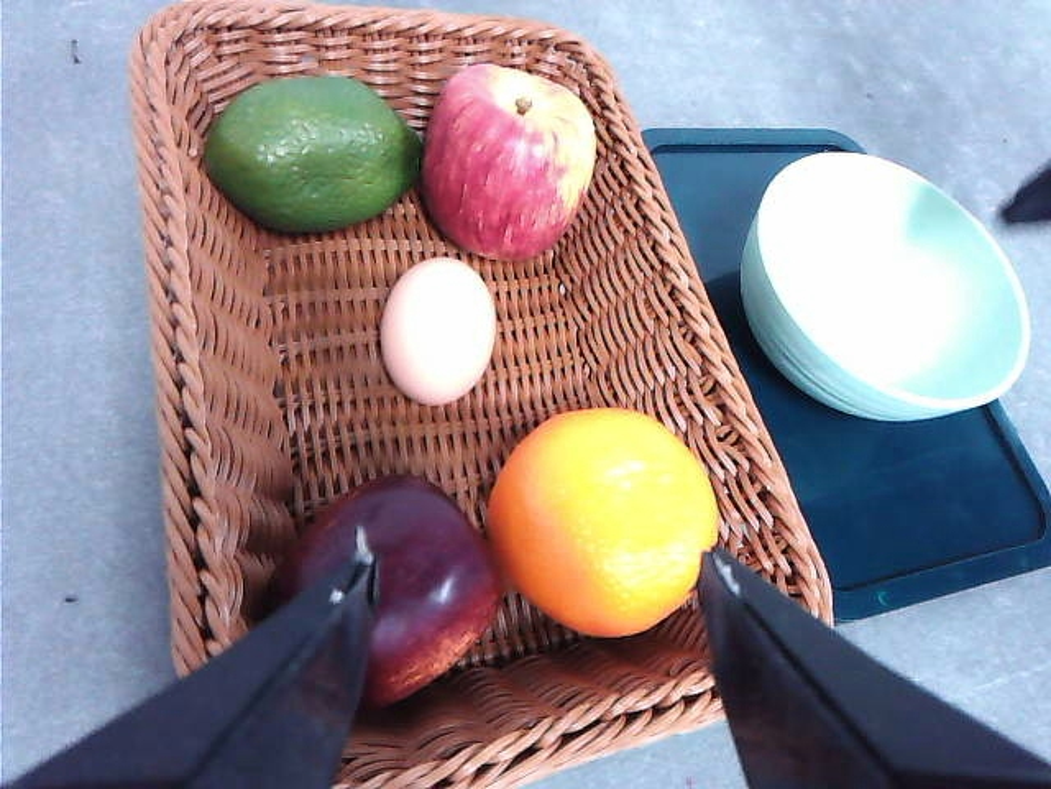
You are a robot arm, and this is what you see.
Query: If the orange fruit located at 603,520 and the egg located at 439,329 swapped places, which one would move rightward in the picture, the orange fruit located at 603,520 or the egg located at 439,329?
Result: the egg
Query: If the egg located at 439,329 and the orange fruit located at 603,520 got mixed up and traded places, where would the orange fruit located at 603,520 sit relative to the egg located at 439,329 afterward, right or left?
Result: left
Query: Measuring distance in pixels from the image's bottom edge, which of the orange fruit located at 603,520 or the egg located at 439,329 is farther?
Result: the egg
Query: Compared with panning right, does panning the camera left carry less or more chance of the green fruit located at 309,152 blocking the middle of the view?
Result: more
